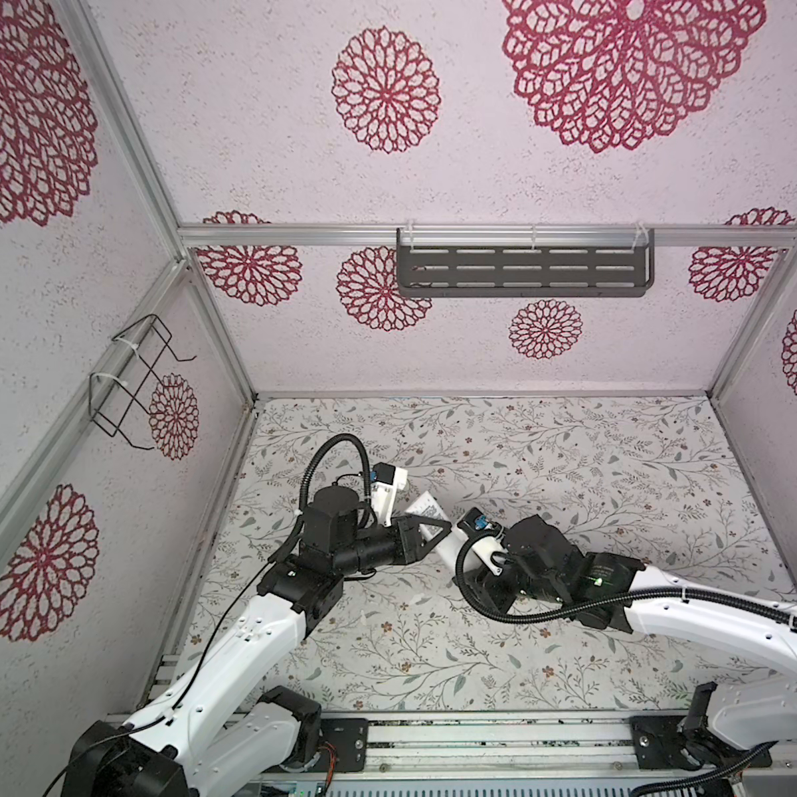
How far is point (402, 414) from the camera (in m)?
1.202
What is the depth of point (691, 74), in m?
0.768
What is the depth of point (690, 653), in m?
0.846
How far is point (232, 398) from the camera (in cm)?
122.6
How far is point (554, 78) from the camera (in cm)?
76.7
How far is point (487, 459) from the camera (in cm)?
111.2
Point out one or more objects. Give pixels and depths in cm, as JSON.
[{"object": "aluminium base rail", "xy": [588, 750], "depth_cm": 76.0}]
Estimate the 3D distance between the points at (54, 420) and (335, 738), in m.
0.611
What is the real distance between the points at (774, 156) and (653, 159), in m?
0.209
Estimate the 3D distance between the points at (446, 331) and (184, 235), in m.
0.549
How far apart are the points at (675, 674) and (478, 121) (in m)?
0.972
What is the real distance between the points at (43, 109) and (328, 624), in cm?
85.9
